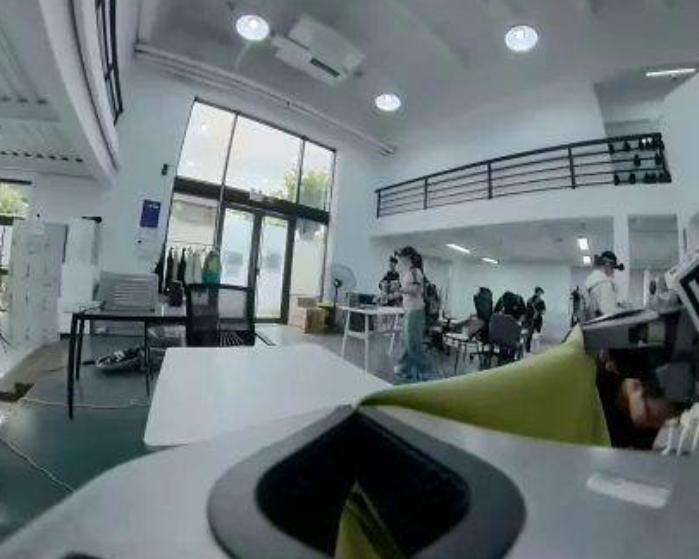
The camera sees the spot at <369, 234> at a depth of 662.3 cm.
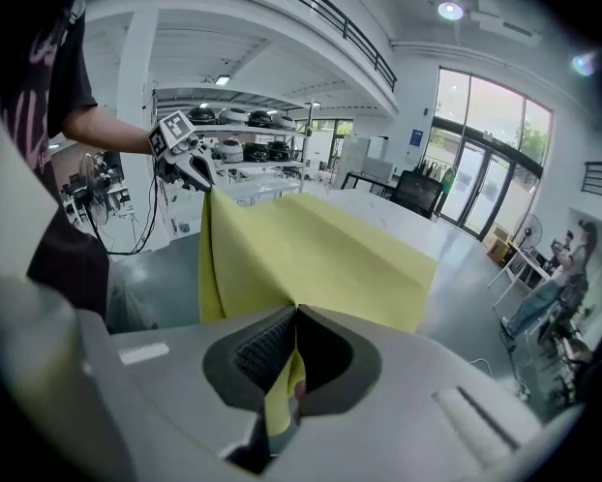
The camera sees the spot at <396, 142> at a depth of 325.2 cm.
